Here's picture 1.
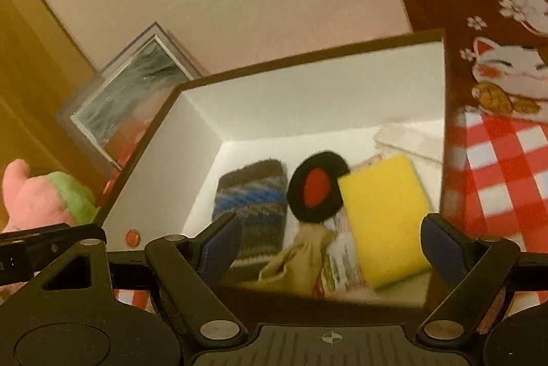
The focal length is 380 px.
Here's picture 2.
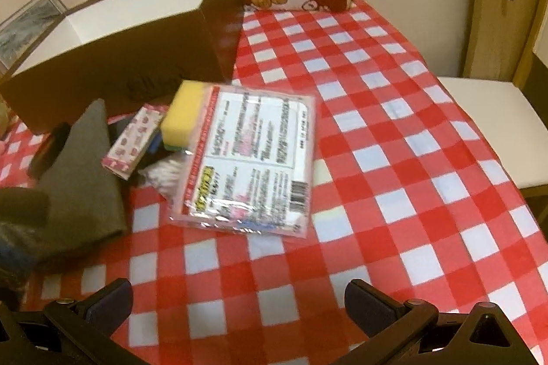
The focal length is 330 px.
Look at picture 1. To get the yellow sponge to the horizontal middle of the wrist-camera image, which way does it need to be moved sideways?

left

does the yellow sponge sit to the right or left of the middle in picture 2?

left

